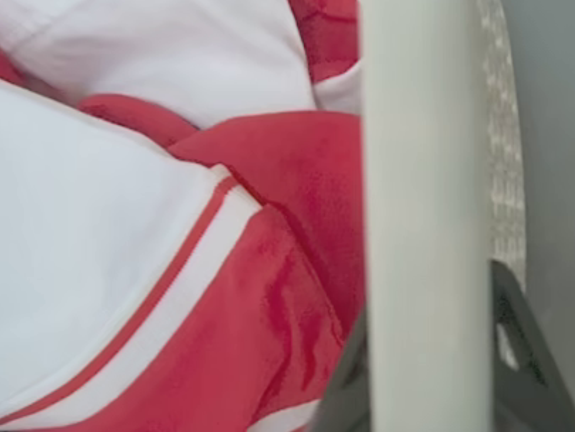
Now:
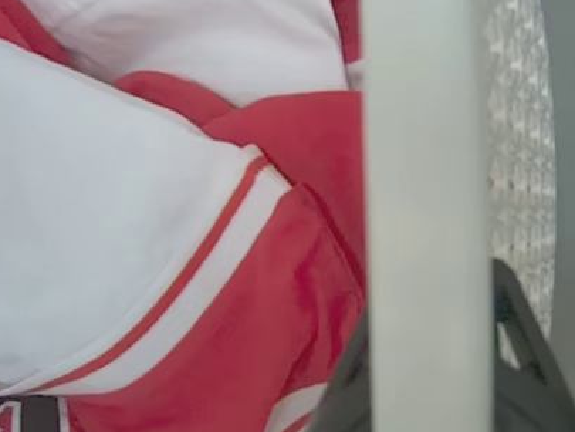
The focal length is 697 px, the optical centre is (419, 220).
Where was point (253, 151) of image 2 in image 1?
moved
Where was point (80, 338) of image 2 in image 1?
moved
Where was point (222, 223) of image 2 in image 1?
moved
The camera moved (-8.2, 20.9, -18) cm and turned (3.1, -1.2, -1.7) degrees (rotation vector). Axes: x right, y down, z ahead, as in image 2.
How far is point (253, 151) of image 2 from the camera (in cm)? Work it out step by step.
Same point in image 1: it moved, so can't triangulate
Estimated depth ≈ 17.7 cm
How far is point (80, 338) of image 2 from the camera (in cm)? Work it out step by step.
Same point in image 1: it moved, so can't triangulate
Estimated depth ≈ 18.3 cm
